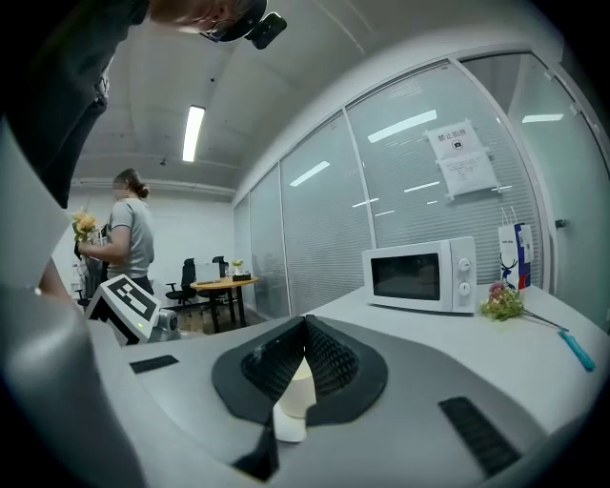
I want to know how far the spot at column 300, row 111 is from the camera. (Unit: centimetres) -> I'd say 148.0cm.
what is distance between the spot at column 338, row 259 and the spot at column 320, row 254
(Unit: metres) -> They're about 0.199m apart.
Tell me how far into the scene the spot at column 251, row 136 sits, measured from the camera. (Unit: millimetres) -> 2507mm or so.
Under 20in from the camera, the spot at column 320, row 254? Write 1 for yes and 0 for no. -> 0
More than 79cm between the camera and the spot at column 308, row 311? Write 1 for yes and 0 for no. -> 1
